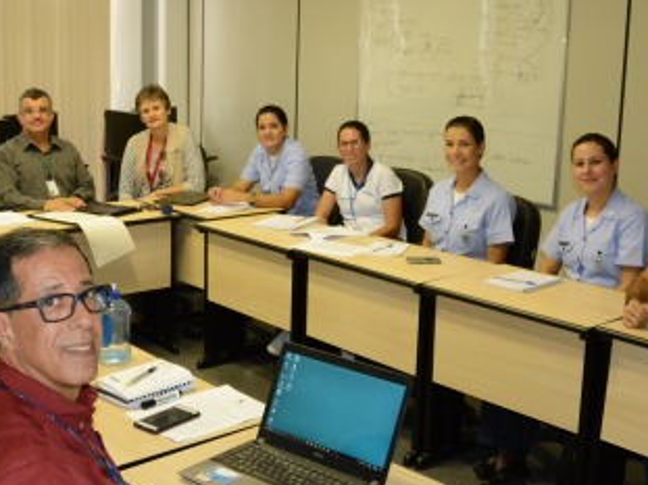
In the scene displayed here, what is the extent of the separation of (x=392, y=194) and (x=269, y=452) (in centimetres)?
284

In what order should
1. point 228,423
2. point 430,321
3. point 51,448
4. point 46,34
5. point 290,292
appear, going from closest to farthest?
point 51,448
point 228,423
point 430,321
point 290,292
point 46,34

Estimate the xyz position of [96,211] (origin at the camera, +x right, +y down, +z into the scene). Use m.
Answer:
(-1.20, -0.17, 4.77)

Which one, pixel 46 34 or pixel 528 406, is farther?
pixel 46 34

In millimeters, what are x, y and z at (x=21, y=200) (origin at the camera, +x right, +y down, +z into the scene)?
(-1638, -226, 4849)

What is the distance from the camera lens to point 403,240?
4.76 metres

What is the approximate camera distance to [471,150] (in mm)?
4168

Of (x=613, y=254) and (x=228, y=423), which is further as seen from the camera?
(x=613, y=254)

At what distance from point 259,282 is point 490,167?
1527 mm

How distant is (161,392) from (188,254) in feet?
8.77

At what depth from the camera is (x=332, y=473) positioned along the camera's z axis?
191cm

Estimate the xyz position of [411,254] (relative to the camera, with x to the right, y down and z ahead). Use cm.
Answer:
(37, 5, 406)

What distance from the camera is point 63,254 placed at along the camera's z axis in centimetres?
148

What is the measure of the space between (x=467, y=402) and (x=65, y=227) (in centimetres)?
208

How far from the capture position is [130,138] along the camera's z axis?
587 cm

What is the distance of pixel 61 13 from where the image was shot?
21.4 feet

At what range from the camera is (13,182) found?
4971 mm

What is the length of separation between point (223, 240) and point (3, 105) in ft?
8.80

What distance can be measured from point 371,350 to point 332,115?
8.05ft

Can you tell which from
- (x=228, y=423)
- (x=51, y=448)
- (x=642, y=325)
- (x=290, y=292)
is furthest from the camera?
(x=290, y=292)

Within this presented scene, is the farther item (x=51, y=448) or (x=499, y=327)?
(x=499, y=327)

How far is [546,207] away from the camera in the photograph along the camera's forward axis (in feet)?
16.2

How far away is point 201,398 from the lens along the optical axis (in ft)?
7.63
